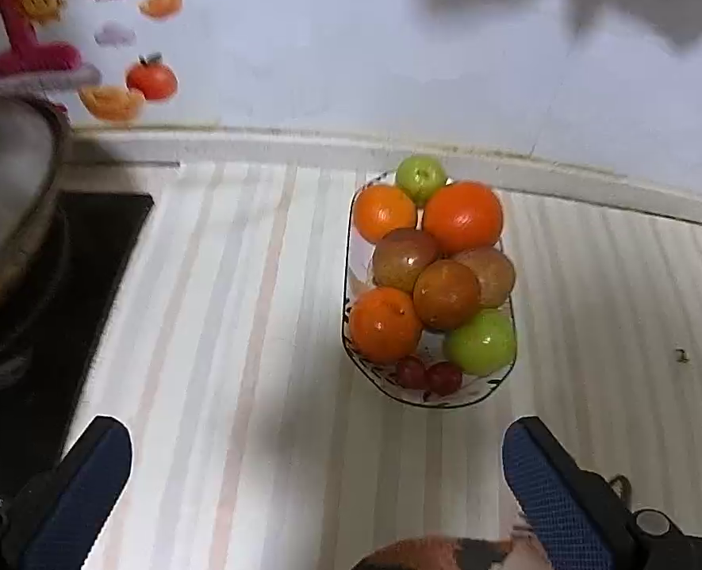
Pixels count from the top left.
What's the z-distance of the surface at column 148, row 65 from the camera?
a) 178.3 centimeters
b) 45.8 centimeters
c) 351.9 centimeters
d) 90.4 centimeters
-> b
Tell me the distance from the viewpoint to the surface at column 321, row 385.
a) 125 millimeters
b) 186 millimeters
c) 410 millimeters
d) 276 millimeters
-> c
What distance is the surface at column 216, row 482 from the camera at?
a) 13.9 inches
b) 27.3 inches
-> a
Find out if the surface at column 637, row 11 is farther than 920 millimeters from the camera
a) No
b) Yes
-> a
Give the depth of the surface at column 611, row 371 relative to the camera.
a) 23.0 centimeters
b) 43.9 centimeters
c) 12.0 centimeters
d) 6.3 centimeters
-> b
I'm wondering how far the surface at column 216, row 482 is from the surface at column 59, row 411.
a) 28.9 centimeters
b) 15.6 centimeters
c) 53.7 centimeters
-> b
